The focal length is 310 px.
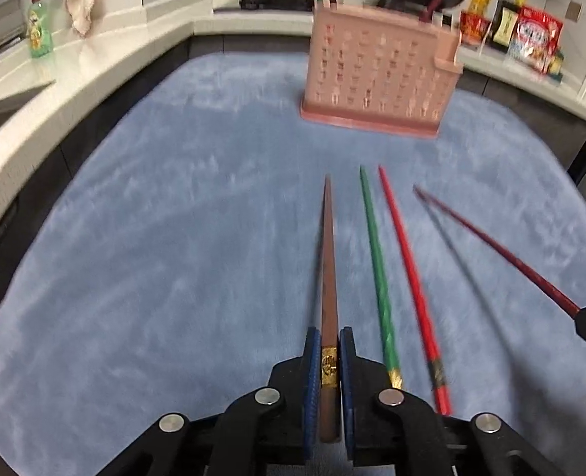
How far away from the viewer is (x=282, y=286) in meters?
0.213

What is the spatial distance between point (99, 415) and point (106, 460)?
0.096 ft

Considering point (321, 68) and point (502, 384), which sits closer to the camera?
point (502, 384)

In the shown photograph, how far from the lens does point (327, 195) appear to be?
10.53 inches

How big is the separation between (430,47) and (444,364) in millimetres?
322

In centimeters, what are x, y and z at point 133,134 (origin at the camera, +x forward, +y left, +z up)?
(33.4, 19.7, 12.7)

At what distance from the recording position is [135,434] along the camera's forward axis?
0.459ft

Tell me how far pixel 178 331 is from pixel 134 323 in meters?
0.033

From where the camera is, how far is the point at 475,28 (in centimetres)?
84.7

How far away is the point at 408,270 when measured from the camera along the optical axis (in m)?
0.225

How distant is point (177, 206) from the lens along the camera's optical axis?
0.838 feet

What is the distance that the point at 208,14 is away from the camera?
2.147 ft

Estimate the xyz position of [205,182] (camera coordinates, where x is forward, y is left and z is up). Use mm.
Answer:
(278, 81, 52)

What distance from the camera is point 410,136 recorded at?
0.366 metres

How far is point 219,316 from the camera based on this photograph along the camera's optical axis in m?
0.195

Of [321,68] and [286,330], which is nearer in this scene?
[286,330]

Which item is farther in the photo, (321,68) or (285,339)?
(321,68)

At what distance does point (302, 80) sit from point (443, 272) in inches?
14.73

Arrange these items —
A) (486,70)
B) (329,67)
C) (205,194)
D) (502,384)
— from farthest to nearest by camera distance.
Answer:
(486,70) → (329,67) → (205,194) → (502,384)

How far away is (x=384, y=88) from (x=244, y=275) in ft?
0.883

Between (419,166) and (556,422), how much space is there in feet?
0.953

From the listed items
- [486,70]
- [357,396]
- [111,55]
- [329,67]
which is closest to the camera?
[357,396]

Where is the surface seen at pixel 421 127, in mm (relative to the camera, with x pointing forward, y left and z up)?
(366, -163, 147)
